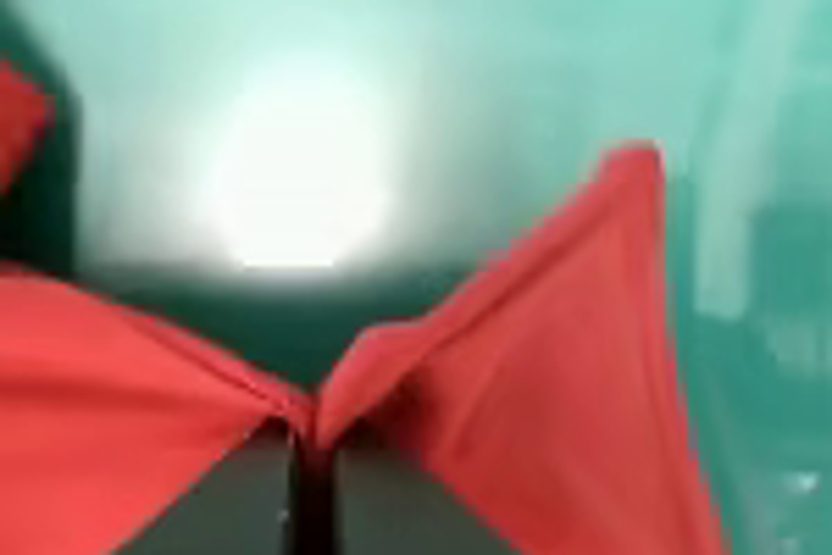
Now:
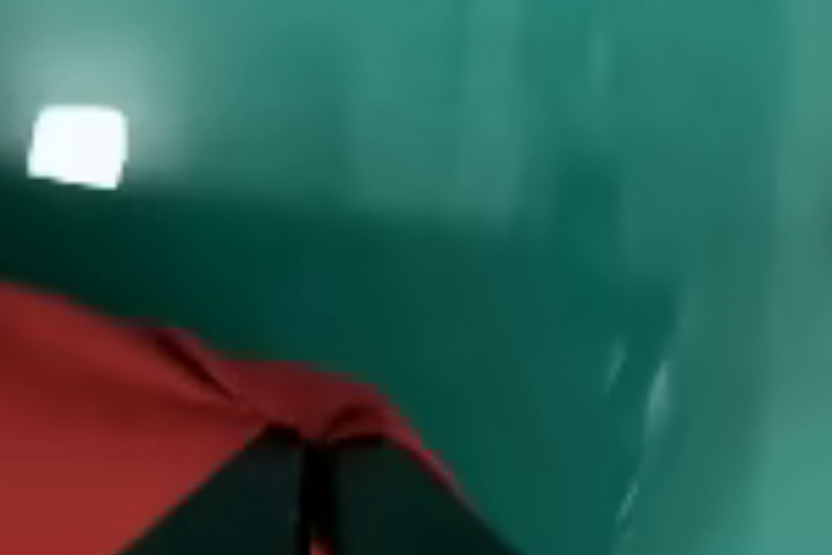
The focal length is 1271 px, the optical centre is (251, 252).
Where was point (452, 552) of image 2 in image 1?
on the gripper
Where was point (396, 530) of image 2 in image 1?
on the gripper
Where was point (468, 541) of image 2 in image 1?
on the gripper
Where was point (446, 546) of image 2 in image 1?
on the gripper
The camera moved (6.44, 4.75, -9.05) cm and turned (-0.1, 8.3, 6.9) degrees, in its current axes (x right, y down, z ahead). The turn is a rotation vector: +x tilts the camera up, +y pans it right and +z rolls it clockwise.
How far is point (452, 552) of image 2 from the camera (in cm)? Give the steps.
In image 1: it moves with the camera, so can't triangulate
Depth ≈ 12.4 cm
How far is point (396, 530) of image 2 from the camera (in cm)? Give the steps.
In image 1: it moves with the camera, so can't triangulate
Depth ≈ 12.9 cm
